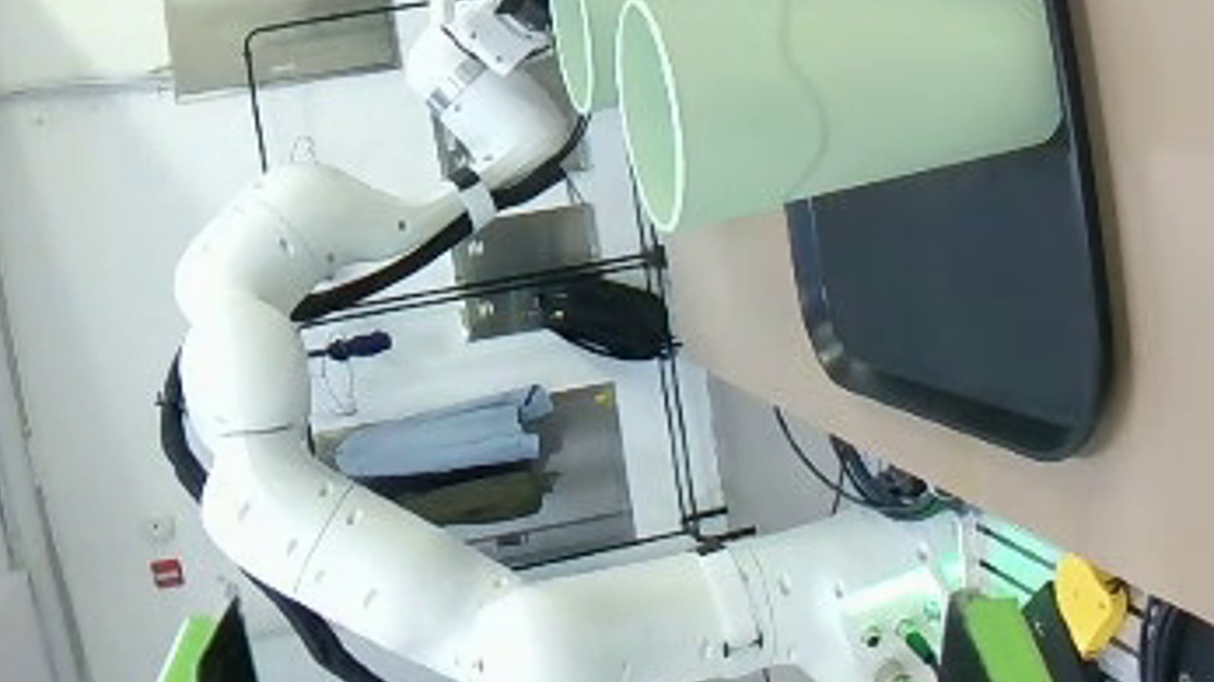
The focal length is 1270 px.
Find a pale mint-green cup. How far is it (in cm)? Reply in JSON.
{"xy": [764, 96], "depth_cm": 42.1}
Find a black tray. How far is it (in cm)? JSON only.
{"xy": [953, 281], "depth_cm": 58.3}
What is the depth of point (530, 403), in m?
4.22
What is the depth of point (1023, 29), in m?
0.45
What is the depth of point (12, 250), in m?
4.18
